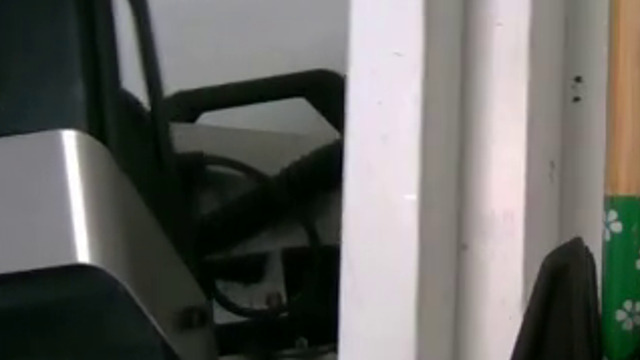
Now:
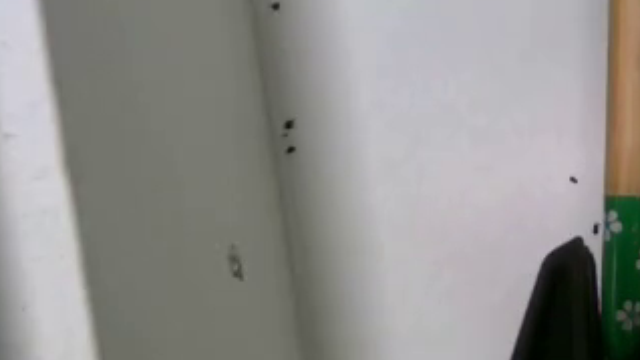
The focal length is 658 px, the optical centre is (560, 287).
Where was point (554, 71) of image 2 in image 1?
out of view
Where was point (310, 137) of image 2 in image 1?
[591, 92]
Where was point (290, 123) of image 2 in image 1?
[579, 78]
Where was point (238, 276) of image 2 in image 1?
[548, 181]
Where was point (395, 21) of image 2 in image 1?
out of view
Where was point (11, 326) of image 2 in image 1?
[473, 156]
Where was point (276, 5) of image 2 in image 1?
out of view
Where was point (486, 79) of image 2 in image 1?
out of view
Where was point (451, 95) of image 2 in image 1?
out of view
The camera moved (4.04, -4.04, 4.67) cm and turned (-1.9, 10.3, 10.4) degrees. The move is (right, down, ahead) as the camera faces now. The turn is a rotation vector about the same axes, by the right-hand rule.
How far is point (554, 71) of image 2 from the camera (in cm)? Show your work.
Same point in image 1: out of view, so can't triangulate
Estimated depth: about 25.8 cm
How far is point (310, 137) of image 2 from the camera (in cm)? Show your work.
Same point in image 1: (591, 92)
Lens distortion: small
Without the rotation = (591, 92) rotated by (1.9, -10.3, -10.4) degrees = (434, 74)
Parallax in x = 434 - 310 = 124 px
Pixels from centre = 434 - 560 = -126 px
Depth = (focal length * move right - pixels from centre * move ahead) / parallax = (658 * 4.04 - (-126) * 4.67) / 124 = (2658.32 - (-588.42)) / 124 = 3246.74 / 124 = 26.2 cm
